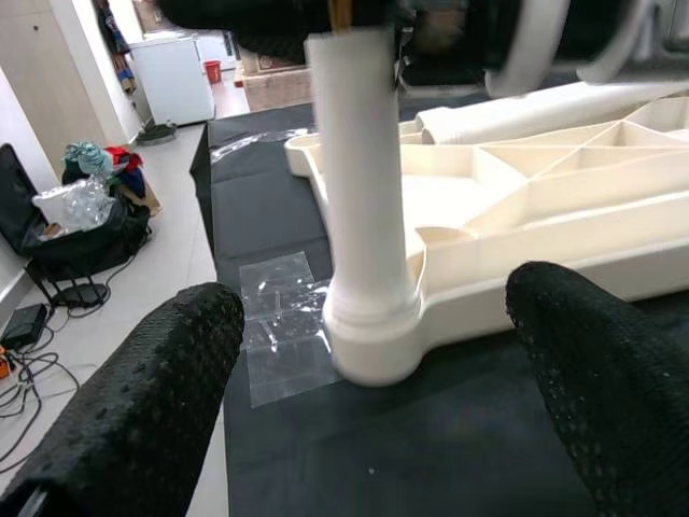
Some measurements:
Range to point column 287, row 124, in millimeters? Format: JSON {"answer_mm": 772}
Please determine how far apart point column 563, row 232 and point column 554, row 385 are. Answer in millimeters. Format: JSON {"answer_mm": 199}
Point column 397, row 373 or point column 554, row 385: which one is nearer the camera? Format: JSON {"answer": "point column 554, row 385"}
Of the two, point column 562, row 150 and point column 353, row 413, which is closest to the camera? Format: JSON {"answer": "point column 353, row 413"}
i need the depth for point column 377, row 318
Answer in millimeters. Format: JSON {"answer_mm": 233}
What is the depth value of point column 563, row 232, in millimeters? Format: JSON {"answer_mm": 256}
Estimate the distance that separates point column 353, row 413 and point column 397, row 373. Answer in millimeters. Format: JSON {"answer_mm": 33}
